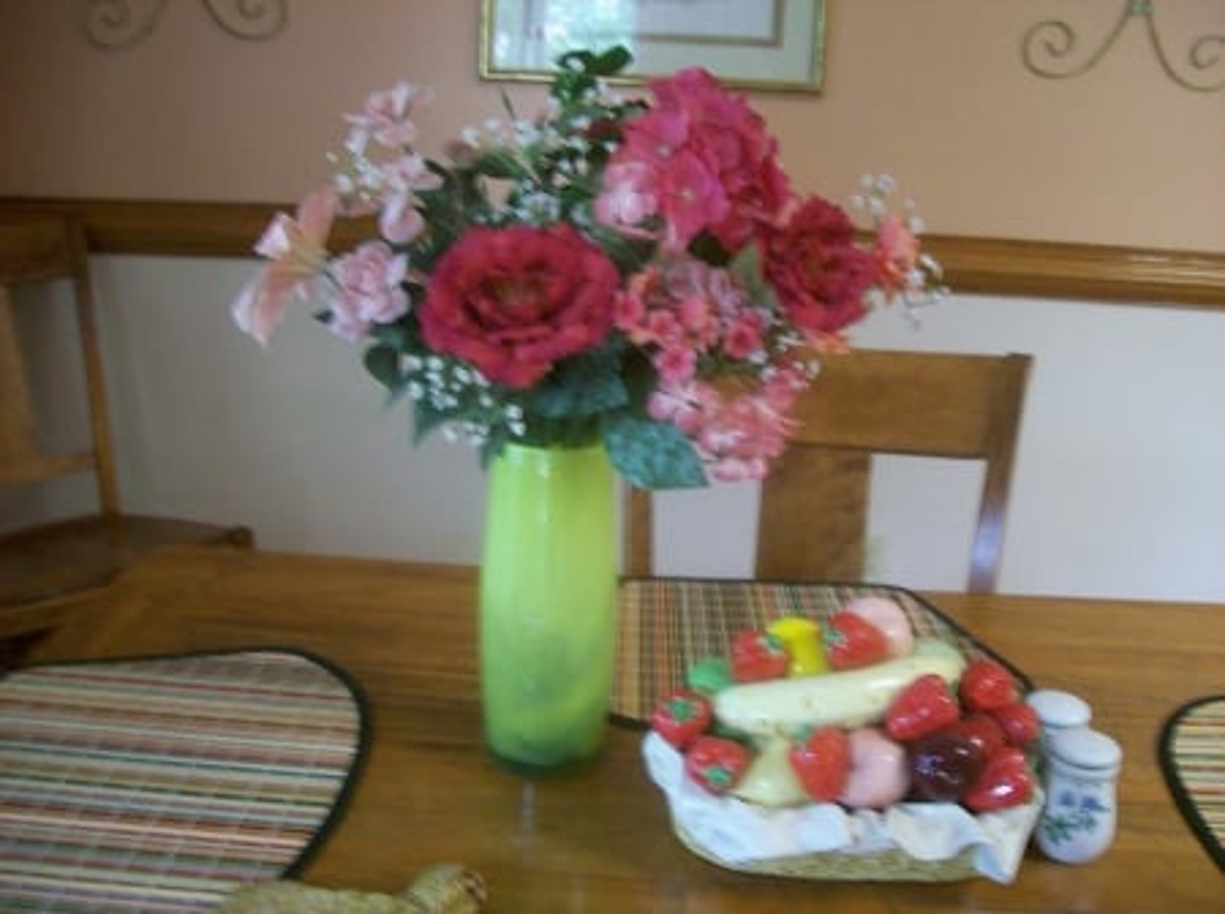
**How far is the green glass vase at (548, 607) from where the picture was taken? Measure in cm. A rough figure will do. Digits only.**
124

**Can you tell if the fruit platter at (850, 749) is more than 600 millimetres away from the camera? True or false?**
true

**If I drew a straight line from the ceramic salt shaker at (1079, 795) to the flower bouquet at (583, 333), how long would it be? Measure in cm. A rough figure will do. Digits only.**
47

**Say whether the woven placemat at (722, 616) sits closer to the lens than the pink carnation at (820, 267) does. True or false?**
false

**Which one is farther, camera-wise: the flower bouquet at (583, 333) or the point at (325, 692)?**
point at (325, 692)

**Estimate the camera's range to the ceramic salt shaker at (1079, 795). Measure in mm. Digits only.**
1194

